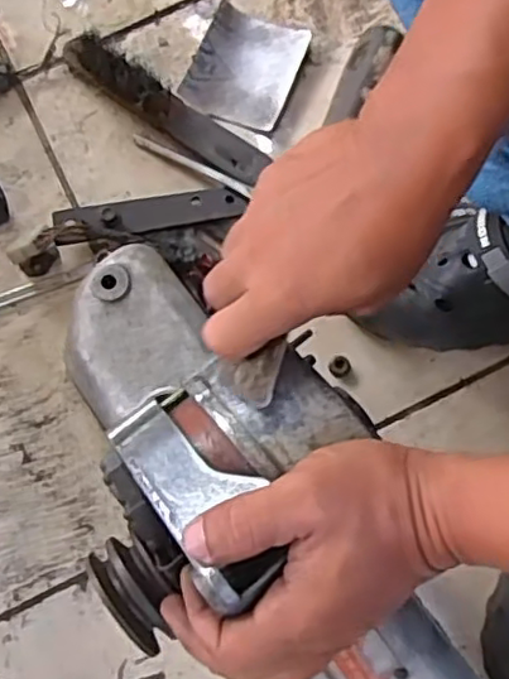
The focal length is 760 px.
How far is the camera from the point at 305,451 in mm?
365

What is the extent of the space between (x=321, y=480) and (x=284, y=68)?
1.452ft

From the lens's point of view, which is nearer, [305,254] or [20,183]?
[305,254]

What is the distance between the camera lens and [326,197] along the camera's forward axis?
32.8 cm

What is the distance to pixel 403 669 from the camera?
483mm

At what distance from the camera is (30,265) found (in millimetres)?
608

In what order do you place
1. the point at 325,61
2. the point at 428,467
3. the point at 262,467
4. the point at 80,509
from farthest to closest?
the point at 325,61 → the point at 80,509 → the point at 262,467 → the point at 428,467

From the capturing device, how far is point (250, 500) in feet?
1.026

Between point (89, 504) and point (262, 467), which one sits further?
point (89, 504)

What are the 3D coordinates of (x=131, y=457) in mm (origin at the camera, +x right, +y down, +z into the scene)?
(-61, 58, 375)

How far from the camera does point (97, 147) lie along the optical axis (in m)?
0.637

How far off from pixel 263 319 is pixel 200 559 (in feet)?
0.346

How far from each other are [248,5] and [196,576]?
52.4 cm

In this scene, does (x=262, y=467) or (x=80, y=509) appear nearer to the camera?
(x=262, y=467)

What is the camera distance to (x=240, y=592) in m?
0.323

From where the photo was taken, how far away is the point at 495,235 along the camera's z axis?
1.633 ft

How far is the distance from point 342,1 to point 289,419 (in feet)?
1.497

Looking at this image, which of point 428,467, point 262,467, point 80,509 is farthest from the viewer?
point 80,509

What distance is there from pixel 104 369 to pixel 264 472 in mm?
205

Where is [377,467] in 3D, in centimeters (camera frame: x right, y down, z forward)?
(5.0, 5.2, 31.9)

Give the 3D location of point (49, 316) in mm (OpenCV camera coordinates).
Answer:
(-167, -20, 602)

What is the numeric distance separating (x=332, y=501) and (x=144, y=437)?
116 mm

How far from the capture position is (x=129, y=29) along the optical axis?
0.656 metres
